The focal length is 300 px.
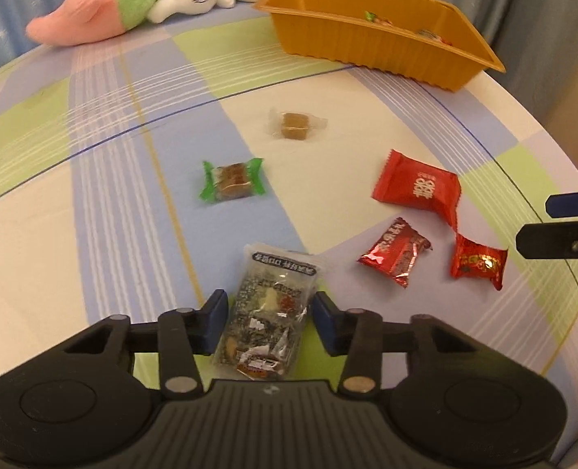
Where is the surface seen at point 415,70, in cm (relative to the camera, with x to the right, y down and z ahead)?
(14.4, -17.9, 28.1)

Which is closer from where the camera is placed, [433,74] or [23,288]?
[23,288]

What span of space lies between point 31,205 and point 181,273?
161mm

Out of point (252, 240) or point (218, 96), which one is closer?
point (252, 240)

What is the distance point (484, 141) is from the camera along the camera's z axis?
261 mm

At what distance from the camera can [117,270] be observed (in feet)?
0.57

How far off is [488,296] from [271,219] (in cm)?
16.6

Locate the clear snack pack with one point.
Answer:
[268,316]

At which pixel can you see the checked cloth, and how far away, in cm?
(107, 219), 19.1 cm

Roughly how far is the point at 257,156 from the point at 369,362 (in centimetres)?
18.6

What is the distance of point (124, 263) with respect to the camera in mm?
177

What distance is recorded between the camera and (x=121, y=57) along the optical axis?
30.1 centimetres

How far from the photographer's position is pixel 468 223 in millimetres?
209

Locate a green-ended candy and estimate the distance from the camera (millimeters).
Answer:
(234,178), 198 millimeters

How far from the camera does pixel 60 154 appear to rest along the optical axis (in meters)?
0.22

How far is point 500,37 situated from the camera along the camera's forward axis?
0.82 metres

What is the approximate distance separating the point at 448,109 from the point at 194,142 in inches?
10.42

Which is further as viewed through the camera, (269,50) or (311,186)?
(269,50)

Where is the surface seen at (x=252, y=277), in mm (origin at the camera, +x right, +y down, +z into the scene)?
(-18, 22, 154)

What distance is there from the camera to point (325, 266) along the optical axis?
18.7 cm
